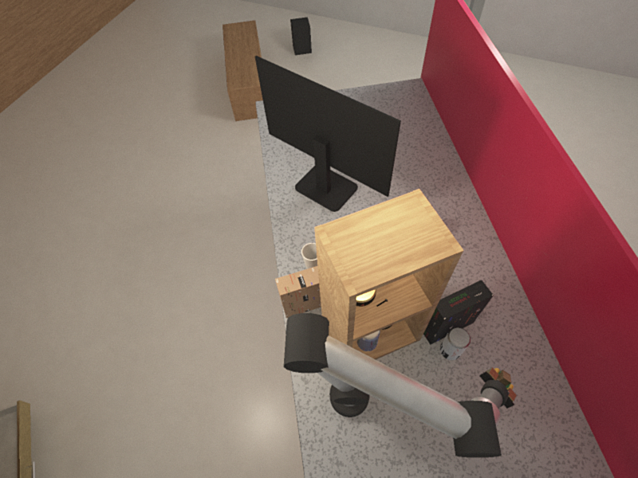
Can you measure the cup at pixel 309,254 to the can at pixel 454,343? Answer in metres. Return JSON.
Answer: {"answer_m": 0.56}
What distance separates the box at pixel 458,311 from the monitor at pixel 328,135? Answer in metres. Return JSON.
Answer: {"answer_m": 0.72}
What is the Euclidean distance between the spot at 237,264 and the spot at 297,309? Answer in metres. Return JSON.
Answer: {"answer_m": 1.05}
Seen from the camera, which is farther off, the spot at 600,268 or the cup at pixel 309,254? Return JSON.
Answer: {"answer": "cup at pixel 309,254"}
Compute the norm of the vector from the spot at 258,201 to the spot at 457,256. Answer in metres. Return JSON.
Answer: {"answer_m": 1.85}
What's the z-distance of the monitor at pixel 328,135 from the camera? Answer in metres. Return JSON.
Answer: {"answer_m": 1.45}
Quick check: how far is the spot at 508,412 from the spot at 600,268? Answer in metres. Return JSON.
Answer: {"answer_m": 0.50}
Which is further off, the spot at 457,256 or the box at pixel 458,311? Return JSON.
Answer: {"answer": "box at pixel 458,311"}
